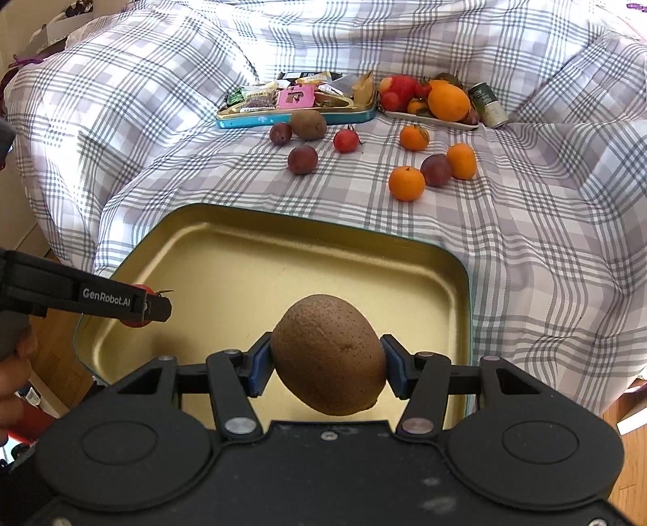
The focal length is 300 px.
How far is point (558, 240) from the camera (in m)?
0.26
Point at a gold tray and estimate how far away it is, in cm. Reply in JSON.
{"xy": [445, 283], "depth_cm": 26.0}
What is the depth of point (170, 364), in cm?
7.9
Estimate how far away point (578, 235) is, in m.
0.26
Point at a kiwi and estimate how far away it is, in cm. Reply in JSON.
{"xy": [328, 354], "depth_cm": 10.3}
